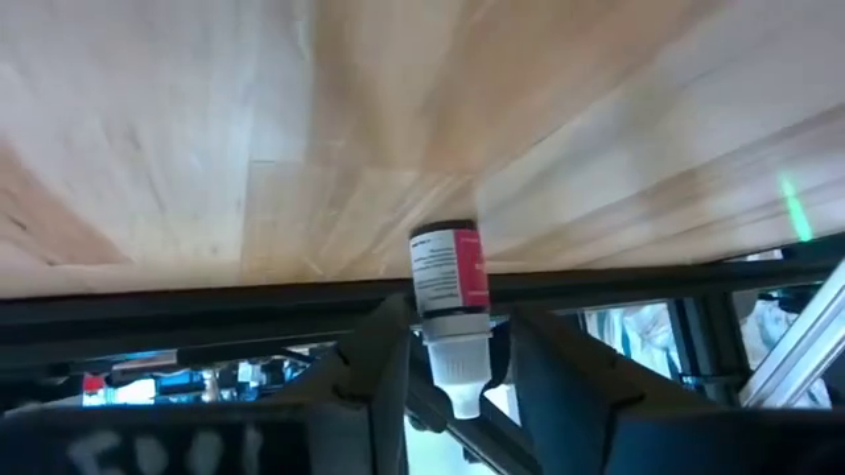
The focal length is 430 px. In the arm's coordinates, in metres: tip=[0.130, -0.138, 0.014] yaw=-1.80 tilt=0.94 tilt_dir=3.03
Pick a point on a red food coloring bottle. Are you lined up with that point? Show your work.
Red food coloring bottle: pixel (449, 276)
Spot straight below the gripper: (465, 316)
Offset right in the picture ≈ -0.003 m
Offset up in the picture ≈ 0.007 m
Picture right, in the arm's axes = (cos(yaw), sin(yaw)) = (cos(-1.80), sin(-1.80)) = (-0.227, -0.974)
Picture up, in the arm's axes = (-sin(yaw), cos(yaw)) = (0.974, -0.227)
Move = offset right × picture right + offset up × picture up = -0.003 × (-0.227, -0.974) + 0.007 × (0.974, -0.227) = (0.007, 0.001) m
Goal = tip + move = (0.130, -0.138) + (0.007, 0.001) = (0.137, -0.137) m
Length of the move = √(0.007² + 0.001²) = 0.007 m
Lined up (within 0.02 m)? 0.007 < 0.02, so yes
